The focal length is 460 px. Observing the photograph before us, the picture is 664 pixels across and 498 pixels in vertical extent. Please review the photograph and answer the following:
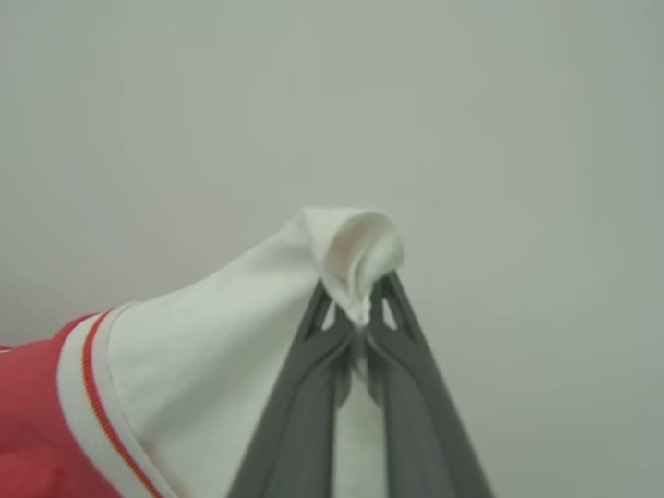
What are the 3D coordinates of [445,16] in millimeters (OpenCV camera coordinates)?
(76, -157, 297)

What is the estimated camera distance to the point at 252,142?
320mm

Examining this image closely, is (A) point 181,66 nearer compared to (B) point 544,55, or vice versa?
(B) point 544,55

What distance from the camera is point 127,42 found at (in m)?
0.33

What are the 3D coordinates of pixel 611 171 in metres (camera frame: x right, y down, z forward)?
(0.192, -0.054, 0.298)

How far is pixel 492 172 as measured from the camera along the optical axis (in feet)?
1.01

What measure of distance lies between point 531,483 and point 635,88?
0.31 m

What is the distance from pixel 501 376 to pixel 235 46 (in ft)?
1.02

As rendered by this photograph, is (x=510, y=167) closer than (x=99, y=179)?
Yes

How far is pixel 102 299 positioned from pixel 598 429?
0.40 metres

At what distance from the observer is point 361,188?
318 millimetres

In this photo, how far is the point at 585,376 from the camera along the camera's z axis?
330mm

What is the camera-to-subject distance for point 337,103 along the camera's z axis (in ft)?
1.03

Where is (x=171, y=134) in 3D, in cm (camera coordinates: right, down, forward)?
(-11.5, -8.2, 32.6)

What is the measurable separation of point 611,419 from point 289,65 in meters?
0.36

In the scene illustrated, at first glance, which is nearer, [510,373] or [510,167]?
[510,167]

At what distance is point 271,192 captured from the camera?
32.4 cm

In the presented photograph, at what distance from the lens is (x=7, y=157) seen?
1.114ft

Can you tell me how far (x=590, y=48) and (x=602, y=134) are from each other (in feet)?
0.19

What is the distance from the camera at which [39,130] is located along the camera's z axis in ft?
1.10

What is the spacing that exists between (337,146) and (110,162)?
0.545 ft
